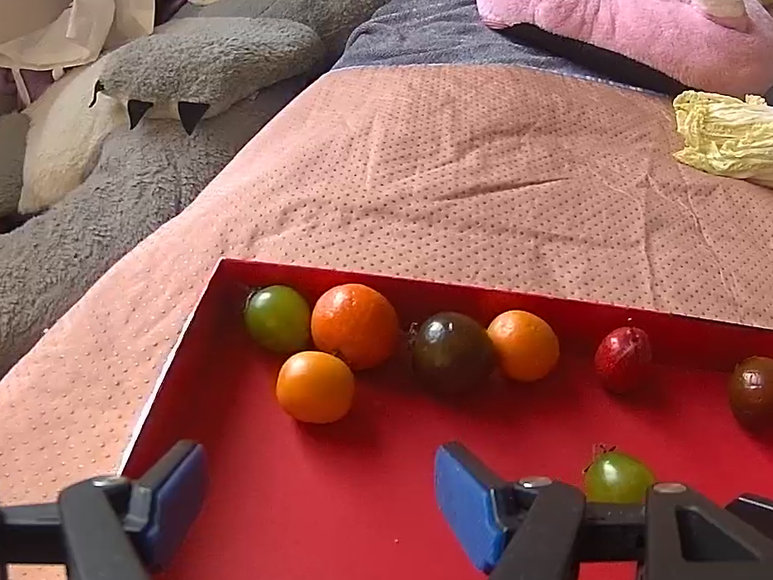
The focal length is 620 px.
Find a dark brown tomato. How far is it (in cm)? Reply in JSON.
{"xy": [761, 393], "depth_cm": 24.4}
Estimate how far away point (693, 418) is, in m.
0.267
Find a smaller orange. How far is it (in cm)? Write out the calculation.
Position in the image: (315, 387)
Edge pixels: (276, 378), (354, 398)
Apparent size = sqrt((354 - 276)^2 + (398 - 378)^2) = 81 px
Actual size: about 3.4 cm
Depth = focal length * actual size / apparent size = 620 * 3.4 / 81 = 26.0 cm
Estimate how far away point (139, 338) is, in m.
0.321
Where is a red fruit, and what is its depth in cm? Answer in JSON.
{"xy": [622, 361], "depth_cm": 26.7}
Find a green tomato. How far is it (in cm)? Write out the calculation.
Position in the image: (277, 316)
Edge pixels: (276, 284), (276, 354)
Apparent size = 354 - 284 = 70 px
Actual size: about 3.3 cm
Depth = focal length * actual size / apparent size = 620 * 3.3 / 70 = 29.2 cm
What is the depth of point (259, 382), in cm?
28.3
